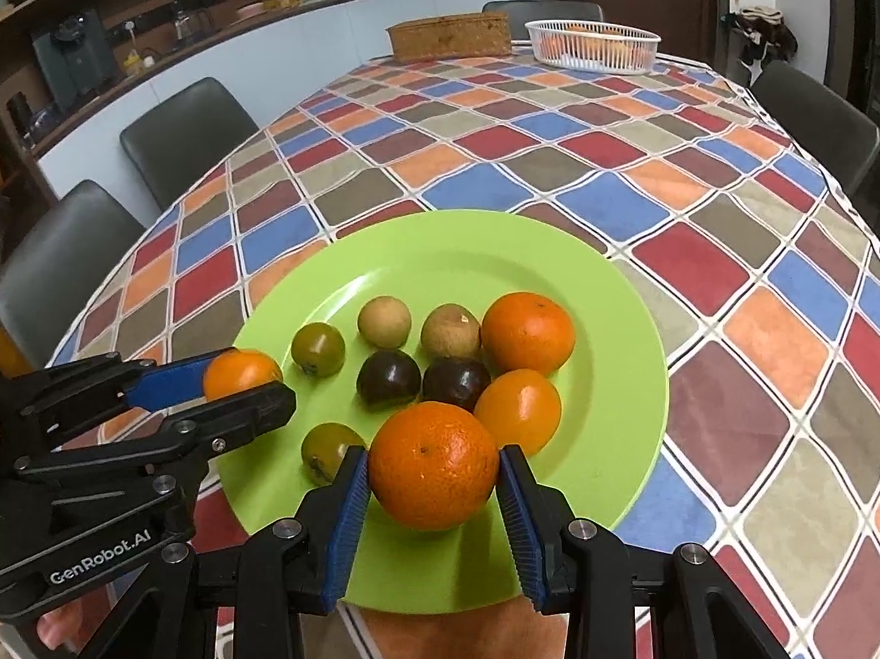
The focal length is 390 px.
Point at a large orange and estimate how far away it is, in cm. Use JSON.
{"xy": [433, 461], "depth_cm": 10.3}
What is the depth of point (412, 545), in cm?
13.1
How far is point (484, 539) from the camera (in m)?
0.128
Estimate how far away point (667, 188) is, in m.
0.259
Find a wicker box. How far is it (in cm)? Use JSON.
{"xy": [475, 33], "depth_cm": 59.4}
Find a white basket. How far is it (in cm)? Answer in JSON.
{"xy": [570, 45], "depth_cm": 50.3}
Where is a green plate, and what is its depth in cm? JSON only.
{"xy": [433, 258], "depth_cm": 22.8}
